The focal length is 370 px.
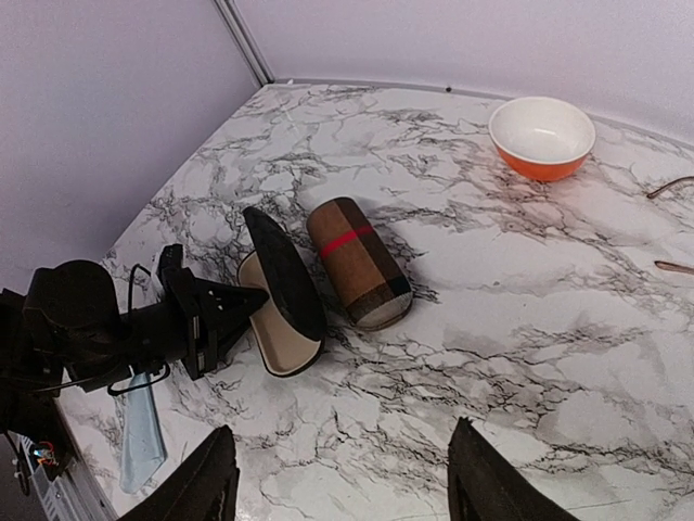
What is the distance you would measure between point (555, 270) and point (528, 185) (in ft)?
0.367

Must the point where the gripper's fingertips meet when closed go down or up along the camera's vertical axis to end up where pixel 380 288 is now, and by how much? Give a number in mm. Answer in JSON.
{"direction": "up", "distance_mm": 26}

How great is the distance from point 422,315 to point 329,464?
0.154 meters

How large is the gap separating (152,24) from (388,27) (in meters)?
0.438

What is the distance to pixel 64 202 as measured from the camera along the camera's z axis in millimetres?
539

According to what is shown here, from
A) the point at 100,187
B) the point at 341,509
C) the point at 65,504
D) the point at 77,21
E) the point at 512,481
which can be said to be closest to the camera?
the point at 512,481

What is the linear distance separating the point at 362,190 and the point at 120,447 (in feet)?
1.392

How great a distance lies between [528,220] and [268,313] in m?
0.278

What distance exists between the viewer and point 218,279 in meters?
0.442

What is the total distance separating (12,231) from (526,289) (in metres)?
0.749

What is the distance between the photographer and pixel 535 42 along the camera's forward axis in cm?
39.1

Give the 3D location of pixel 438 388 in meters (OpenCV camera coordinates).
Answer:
(0.082, 0.106, 0.286)

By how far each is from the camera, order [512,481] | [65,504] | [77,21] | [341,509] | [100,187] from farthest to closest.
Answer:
[100,187], [77,21], [65,504], [341,509], [512,481]

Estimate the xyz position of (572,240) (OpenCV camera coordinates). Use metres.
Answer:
(0.226, -0.017, 0.314)

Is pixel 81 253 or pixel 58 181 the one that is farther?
pixel 81 253

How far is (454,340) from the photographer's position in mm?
305

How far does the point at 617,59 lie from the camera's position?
329mm

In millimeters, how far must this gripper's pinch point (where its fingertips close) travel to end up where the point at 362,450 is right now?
211

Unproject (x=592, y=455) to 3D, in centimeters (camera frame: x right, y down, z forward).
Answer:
(19.0, 14.8, 20.8)

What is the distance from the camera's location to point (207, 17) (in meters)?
0.630

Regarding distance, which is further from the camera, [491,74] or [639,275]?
[491,74]

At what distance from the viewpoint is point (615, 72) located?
344mm

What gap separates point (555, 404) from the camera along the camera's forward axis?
24.2 cm

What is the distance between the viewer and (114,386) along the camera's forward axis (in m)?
0.400

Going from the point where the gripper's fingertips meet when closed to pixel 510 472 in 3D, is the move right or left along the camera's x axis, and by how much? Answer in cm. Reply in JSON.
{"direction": "right", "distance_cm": 3.6}

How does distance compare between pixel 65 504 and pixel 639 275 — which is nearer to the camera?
pixel 639 275

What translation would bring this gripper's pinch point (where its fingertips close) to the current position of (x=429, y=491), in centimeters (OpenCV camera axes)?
(6.8, 12.4, 14.6)
